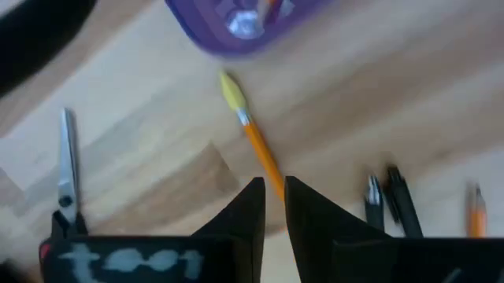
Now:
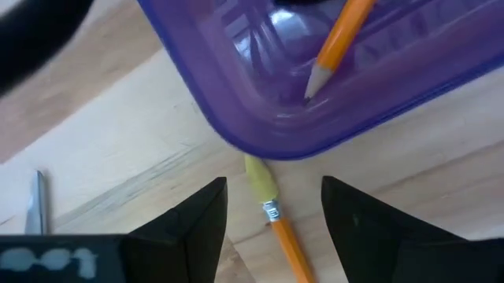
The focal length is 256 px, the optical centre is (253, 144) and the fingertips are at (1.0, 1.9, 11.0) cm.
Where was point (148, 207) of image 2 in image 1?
[155, 128]
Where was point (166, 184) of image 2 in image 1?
[168, 107]
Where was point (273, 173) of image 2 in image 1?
[242, 88]
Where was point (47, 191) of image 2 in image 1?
[74, 127]
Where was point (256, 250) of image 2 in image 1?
[236, 153]
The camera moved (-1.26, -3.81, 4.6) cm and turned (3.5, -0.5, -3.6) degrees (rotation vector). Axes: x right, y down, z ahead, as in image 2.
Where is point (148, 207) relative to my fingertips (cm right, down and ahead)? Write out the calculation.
Match in image 1: (155, 128)
Lens distortion: small
Without the rotation = (155, 128) rotated by (-3.5, 0.5, 3.6) degrees = (159, 138)
Shift in y = 138 - 207 = -69 px
Pixels from centre = 138 - 144 = -6 px
Depth = (focal length * move down - pixels from centre * move ahead) / shift = (256 * (-3.81) - (-6) * 4.6) / (-69) = (-975.36 - (-27.6)) / (-69) = -947.76 / (-69) = 13.7 cm
Right of the camera = (x - centre x) * depth / focal length = (148 - 253) * 13.7 / 256 = -5.6 cm
Down from the camera = (y - centre y) * depth / focal length = (207 - 144) * 13.7 / 256 = 3.4 cm
Offset = (right, down, depth) - fingertips = (-5.6, 3.4, 13.7) - (1.0, 1.9, 11.0) = (-6.6, 1.5, 2.7) cm
Between the fingers? no
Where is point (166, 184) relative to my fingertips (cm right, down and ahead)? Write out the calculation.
Match in image 1: (168, 107)
Lens distortion: small
Without the rotation = (168, 107) rotated by (-3.5, 0.5, 3.6) degrees = (173, 118)
Shift in y = 118 - 184 = -66 px
Pixels from centre = 118 - 144 = -26 px
Depth = (focal length * move down - pixels from centre * move ahead) / shift = (256 * (-3.81) - (-26) * 4.6) / (-66) = (-975.36 - (-119.6)) / (-66) = -855.76 / (-66) = 13.0 cm
Right of the camera = (x - centre x) * depth / focal length = (166 - 253) * 13.0 / 256 = -4.4 cm
Down from the camera = (y - centre y) * depth / focal length = (184 - 144) * 13.0 / 256 = 2.0 cm
Offset = (right, down, depth) - fingertips = (-4.4, 2.0, 13.0) - (1.0, 1.9, 11.0) = (-5.4, 0.1, 2.0) cm
Between the fingers? no
